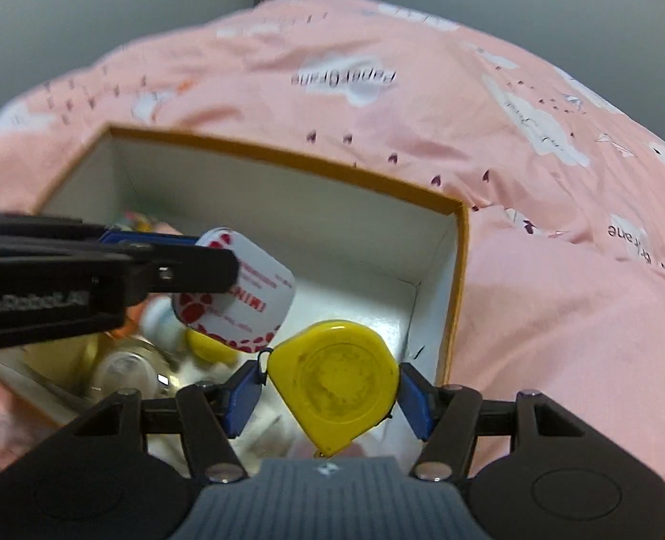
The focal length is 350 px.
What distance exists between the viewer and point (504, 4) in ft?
4.15

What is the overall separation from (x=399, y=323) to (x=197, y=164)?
0.696 ft

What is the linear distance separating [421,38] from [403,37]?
0.03m

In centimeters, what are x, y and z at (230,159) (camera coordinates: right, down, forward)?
(-7.5, -8.3, 24.9)

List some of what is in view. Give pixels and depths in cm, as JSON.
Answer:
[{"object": "pink bed cover", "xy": [573, 298], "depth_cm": 22.7}]

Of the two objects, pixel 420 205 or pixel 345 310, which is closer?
pixel 420 205

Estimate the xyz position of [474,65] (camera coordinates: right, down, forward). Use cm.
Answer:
(24.8, -36.0, 51.4)

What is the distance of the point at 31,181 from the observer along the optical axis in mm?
289

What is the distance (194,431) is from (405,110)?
0.46 metres

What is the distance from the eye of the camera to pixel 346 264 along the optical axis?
31.9 cm

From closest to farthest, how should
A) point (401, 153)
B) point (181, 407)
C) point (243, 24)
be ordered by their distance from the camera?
1. point (181, 407)
2. point (401, 153)
3. point (243, 24)

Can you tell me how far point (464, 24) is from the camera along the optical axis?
145.1 cm

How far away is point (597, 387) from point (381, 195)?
195 mm

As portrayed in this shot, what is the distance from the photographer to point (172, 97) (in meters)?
0.44

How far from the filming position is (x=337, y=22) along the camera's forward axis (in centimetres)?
60.1

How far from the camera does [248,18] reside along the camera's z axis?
72.2cm

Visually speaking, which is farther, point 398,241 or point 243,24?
point 243,24

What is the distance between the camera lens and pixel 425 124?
0.43 meters
